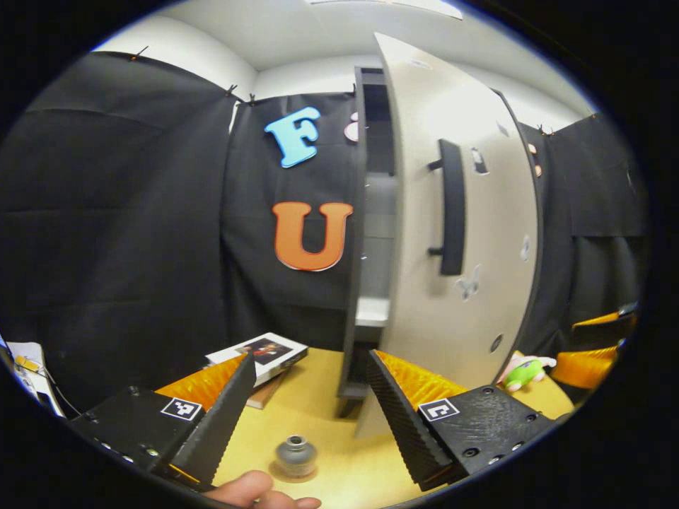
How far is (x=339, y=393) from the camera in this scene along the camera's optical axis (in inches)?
14.76

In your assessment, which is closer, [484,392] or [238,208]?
[484,392]

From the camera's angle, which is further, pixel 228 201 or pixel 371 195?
pixel 228 201

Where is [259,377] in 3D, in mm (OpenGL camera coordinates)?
(-176, -322, -425)

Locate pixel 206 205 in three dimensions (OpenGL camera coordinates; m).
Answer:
(-0.531, 0.228, -0.775)

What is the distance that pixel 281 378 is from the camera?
54.7 cm

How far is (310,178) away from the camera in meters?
0.876

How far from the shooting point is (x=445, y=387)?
0.288ft

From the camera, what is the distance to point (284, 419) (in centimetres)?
38.2

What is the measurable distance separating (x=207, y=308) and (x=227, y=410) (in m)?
0.892

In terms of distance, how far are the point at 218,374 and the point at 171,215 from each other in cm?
80.4

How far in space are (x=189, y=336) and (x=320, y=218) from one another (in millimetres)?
761

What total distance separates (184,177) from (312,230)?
567mm

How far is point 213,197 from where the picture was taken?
80.5 centimetres

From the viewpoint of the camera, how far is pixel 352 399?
36.9 cm

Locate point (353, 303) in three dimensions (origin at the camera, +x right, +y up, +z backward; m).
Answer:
(0.025, -0.092, -0.365)

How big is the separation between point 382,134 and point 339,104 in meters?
0.496

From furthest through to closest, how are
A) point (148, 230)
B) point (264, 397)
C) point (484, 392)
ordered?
1. point (148, 230)
2. point (264, 397)
3. point (484, 392)

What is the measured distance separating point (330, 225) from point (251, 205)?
35.0 centimetres

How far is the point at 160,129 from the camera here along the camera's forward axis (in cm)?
51.5

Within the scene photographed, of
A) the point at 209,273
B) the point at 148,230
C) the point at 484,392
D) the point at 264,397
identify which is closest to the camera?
the point at 484,392

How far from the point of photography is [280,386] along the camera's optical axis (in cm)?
51.8

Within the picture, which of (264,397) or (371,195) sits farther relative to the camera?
(371,195)
